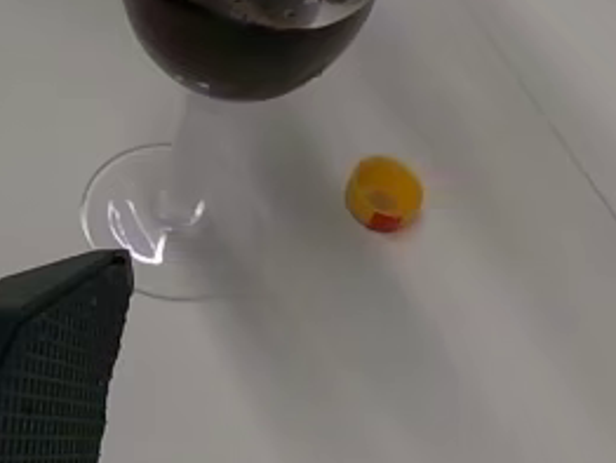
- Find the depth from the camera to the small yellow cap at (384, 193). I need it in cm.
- 36.4cm
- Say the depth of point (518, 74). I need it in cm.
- 45.1cm
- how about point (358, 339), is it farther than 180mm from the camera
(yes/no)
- yes
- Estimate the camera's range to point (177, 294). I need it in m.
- 0.327m
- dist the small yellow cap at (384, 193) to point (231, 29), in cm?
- 14.4cm
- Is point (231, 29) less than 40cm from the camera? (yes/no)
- yes
